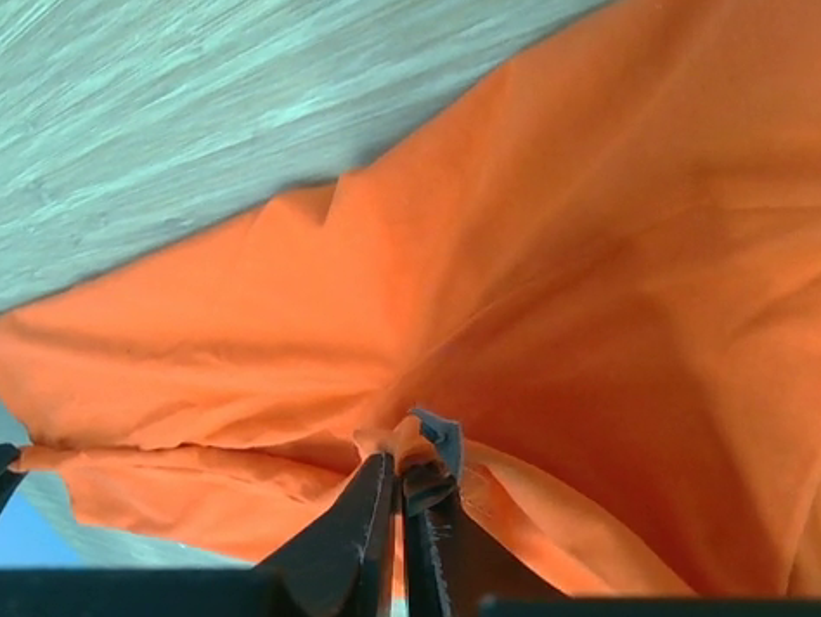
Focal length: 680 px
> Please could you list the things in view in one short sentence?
I can see a piece of orange fabric, a pale greenish surface with a streaky grain, and dark gripper jaws.
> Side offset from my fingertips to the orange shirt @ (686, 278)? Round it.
right 7 cm
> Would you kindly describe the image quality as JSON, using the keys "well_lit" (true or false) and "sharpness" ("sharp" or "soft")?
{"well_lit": true, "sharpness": "soft"}
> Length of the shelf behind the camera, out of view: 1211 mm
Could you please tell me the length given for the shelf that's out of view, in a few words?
1211 mm
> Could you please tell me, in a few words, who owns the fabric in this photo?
I can't tell from the photo.
